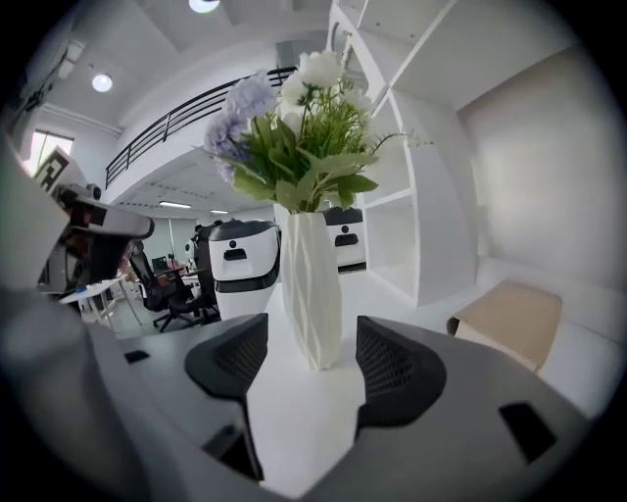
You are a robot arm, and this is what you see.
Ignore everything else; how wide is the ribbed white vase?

about 7.2 centimeters

